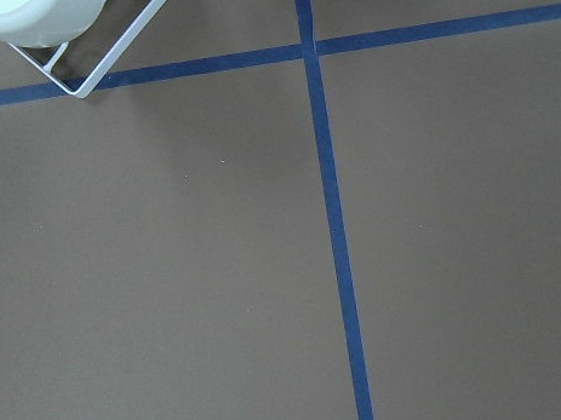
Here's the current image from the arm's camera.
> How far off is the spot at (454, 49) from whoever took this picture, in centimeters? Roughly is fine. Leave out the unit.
36
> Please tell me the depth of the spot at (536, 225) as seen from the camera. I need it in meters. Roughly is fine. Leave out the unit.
0.36
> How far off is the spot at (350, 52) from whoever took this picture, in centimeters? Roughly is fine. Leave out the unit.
36
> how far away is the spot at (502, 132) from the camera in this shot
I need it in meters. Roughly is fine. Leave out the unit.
0.36
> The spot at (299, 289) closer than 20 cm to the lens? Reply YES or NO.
NO
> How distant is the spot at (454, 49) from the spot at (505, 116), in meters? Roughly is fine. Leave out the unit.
0.05
